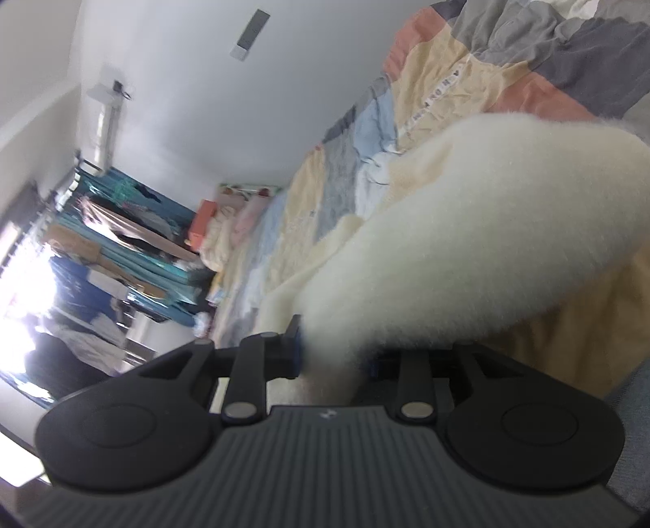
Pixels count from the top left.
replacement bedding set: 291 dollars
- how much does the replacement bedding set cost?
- it costs 291 dollars.
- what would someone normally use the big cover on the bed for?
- it's for keeping warm while sleeping.
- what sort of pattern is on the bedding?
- it has a patchwork look with blocks of different colours like yellow, grey, blue and orange.
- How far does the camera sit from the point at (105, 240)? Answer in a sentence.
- The point at (105, 240) is at a depth of 1.58 meters.
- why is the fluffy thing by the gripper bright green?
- it's not green, it's white
